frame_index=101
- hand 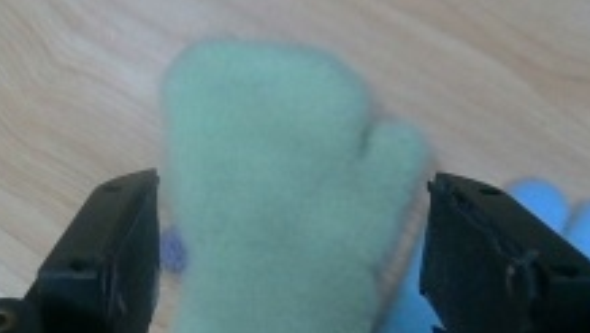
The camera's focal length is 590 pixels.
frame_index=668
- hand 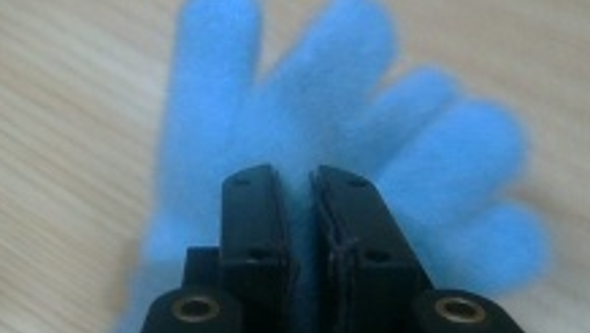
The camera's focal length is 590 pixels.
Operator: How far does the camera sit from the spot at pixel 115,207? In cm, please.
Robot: 17.7 cm
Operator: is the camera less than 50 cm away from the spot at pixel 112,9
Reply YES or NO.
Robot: YES
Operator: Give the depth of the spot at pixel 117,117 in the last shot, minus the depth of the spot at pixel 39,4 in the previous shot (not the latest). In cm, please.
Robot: -3.6 cm
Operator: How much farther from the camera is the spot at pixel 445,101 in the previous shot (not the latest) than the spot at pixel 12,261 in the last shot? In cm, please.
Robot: 5.3 cm
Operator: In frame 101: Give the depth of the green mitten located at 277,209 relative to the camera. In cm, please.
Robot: 18.3 cm
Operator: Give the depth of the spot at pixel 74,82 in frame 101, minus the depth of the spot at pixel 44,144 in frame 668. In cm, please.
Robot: 2.9 cm
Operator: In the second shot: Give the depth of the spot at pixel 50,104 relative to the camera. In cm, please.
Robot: 19.4 cm
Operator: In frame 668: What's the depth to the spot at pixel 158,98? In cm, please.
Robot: 19.4 cm
